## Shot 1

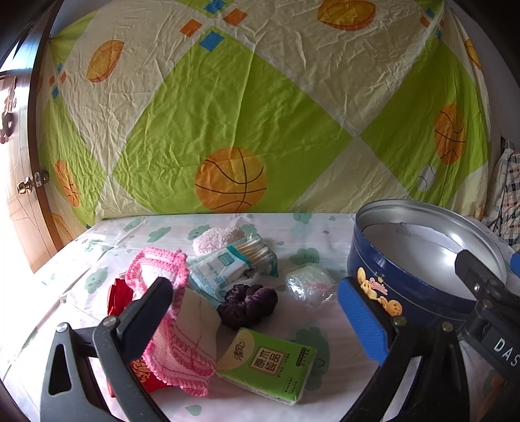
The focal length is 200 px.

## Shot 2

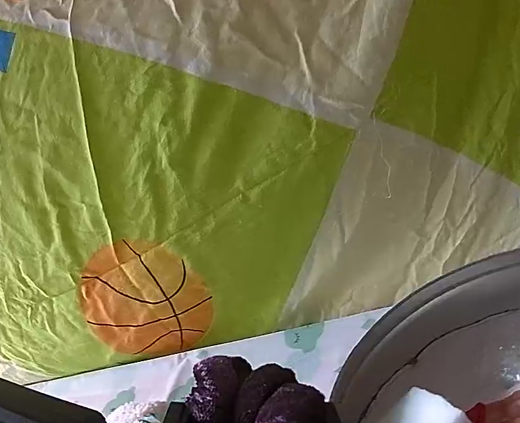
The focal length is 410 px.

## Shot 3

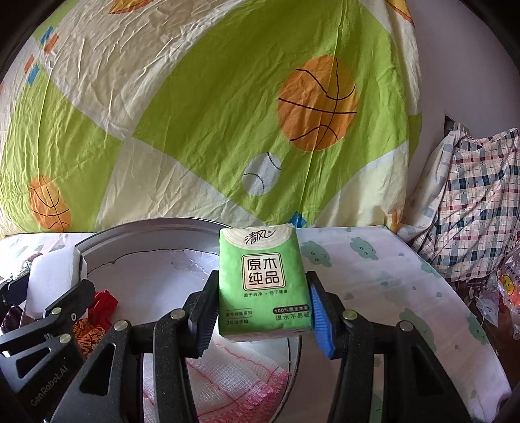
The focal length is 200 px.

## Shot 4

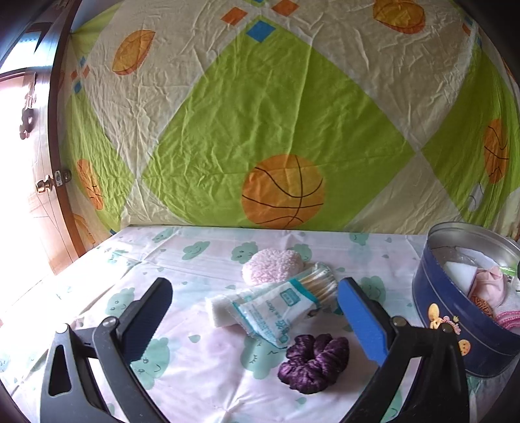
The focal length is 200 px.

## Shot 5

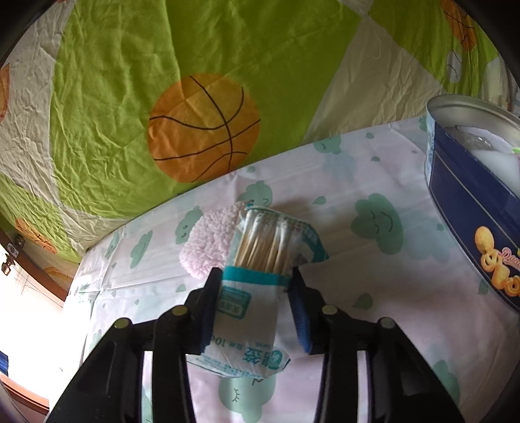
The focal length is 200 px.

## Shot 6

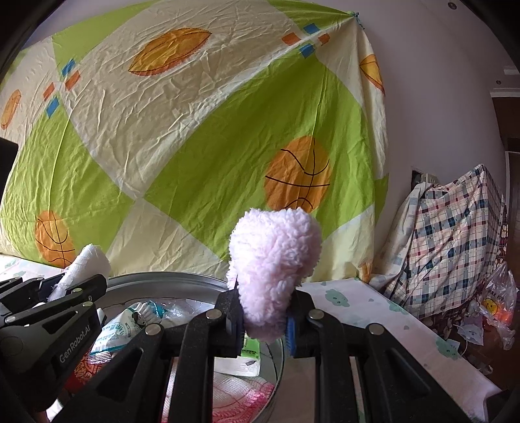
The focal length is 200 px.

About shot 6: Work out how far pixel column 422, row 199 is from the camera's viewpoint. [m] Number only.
0.411
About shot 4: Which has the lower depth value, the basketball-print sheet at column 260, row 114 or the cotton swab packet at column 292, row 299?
cotton swab packet
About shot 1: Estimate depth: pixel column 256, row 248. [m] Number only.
0.254
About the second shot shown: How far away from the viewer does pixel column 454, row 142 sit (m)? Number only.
0.314
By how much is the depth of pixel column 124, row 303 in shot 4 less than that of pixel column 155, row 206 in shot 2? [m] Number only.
0.118
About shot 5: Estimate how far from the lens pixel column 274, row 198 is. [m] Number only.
0.215
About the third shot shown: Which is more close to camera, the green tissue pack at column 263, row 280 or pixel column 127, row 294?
green tissue pack at column 263, row 280
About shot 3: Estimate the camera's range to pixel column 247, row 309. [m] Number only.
0.092
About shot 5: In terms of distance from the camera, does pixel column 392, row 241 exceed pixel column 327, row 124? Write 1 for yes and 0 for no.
0
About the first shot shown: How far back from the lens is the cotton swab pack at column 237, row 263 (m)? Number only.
0.224
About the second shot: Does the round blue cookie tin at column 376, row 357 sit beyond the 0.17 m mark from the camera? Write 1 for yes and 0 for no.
1
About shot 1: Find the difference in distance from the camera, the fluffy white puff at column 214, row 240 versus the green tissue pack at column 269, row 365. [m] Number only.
0.165
